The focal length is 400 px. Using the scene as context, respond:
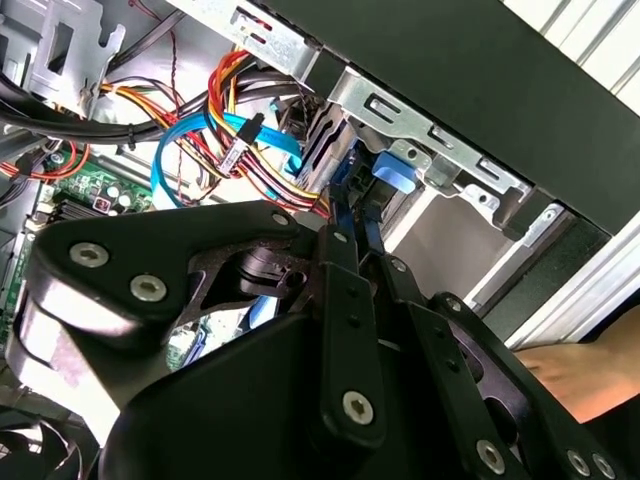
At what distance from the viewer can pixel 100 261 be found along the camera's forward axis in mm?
69

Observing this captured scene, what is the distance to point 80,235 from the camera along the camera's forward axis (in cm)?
7.1

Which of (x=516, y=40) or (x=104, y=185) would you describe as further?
(x=104, y=185)

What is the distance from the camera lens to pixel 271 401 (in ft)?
0.219

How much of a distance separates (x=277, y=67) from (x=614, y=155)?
11.9 centimetres

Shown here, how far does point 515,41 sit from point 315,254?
0.087 metres

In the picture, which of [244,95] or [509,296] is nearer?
[509,296]

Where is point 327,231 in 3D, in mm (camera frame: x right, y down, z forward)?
(3, -2, 119)

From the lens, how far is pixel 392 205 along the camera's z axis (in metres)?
0.165

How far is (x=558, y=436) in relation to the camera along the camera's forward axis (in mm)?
82

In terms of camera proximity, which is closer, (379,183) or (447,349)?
(447,349)

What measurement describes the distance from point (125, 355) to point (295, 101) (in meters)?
0.222

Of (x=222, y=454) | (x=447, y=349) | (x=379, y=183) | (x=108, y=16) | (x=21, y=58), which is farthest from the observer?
(x=21, y=58)

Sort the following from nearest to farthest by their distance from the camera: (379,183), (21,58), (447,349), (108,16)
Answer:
(447,349), (379,183), (108,16), (21,58)

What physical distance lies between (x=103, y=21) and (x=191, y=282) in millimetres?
192

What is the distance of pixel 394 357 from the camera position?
3.54 inches

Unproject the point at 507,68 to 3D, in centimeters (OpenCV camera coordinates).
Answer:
(5.8, -5.2, 12.1)

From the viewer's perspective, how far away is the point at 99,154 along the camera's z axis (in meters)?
0.291

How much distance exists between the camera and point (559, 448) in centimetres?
7.9

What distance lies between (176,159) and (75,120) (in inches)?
3.33

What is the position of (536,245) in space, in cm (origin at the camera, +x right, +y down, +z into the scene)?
(8.7, 0.3, 15.6)

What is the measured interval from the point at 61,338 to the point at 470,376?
0.079 metres

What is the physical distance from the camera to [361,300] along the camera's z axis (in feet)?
0.299
